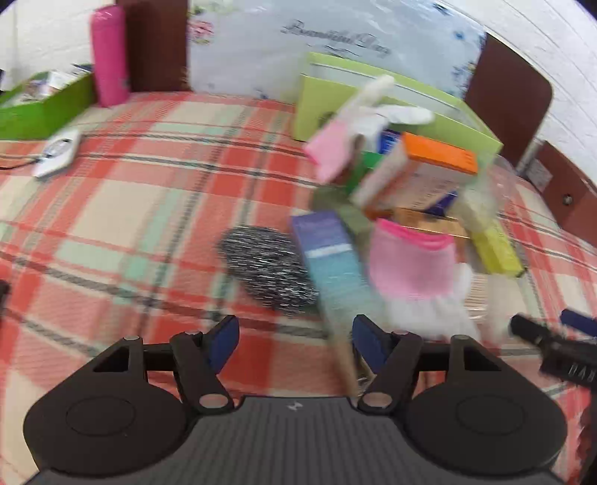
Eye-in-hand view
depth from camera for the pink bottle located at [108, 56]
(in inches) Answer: Estimated at 11.5 in.
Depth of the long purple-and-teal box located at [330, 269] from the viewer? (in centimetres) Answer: 18.9 cm from the camera.
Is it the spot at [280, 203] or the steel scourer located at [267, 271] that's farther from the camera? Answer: It's the spot at [280, 203].
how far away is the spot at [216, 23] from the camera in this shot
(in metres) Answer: Estimated at 0.312 m.
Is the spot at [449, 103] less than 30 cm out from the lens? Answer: no
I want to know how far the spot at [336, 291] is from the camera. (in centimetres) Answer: Maybe 18.1 cm.
